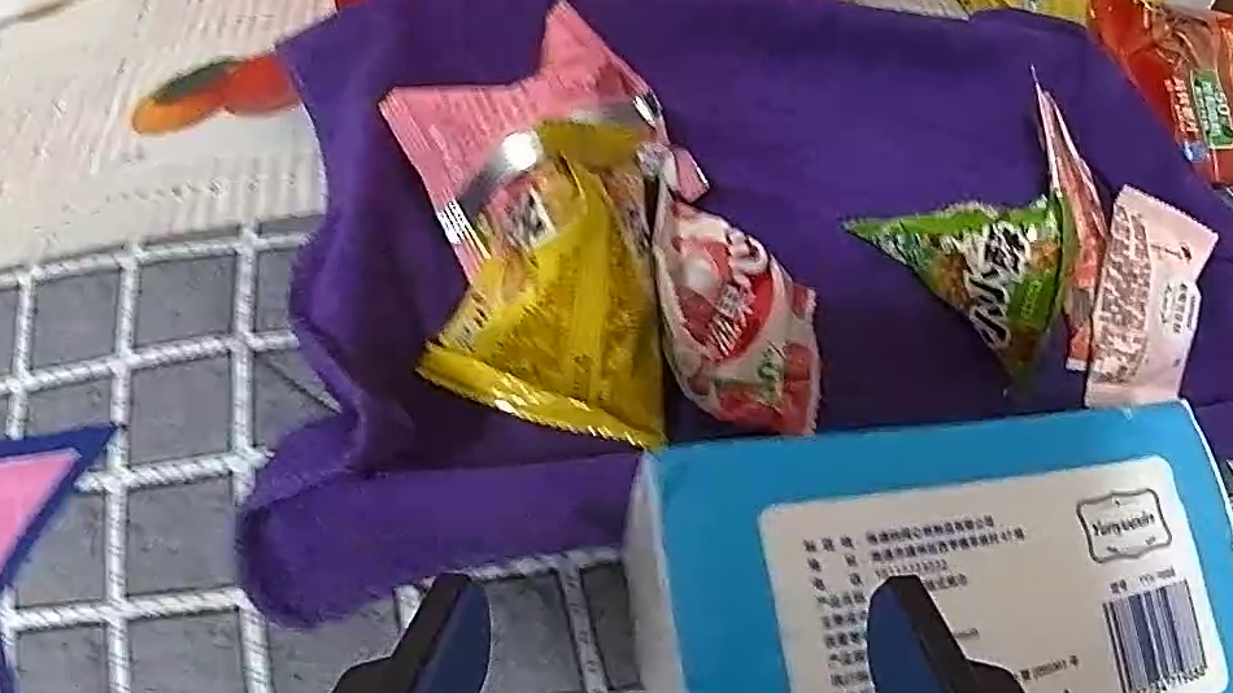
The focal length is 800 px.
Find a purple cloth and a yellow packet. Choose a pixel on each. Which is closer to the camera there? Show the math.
Purple cloth: at (818, 116), depth ≈ 30.6 cm
Yellow packet: at (550, 338), depth ≈ 19.0 cm
Depths: 19.0 < 30.6
Answer: yellow packet
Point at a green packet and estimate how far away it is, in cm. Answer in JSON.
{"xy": [990, 262], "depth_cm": 23.4}
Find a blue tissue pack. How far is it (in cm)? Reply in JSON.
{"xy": [1077, 543], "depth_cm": 16.3}
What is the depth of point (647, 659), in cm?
17.7
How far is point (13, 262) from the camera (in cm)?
21.1
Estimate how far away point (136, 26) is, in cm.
29.1
